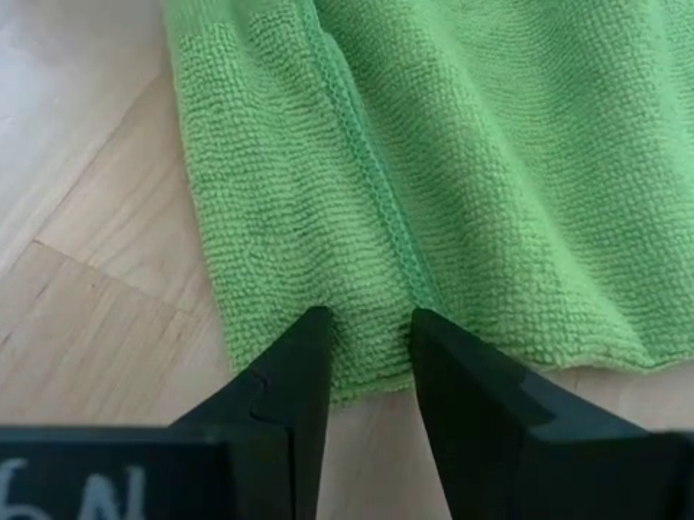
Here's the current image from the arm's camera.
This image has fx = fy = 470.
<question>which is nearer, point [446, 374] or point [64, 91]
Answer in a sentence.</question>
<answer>That would be point [446, 374].</answer>
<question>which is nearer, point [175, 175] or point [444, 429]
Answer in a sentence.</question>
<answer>That would be point [444, 429].</answer>
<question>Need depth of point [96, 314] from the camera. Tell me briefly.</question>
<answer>Somewhere near 101 mm.</answer>
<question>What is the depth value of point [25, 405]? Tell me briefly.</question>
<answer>Estimated at 93 mm.</answer>
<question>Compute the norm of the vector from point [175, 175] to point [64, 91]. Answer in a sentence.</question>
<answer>It comes to 37 mm.</answer>
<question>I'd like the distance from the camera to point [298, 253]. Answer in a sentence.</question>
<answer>That's 113 mm.</answer>
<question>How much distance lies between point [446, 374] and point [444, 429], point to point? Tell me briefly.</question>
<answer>Looks like 10 mm.</answer>
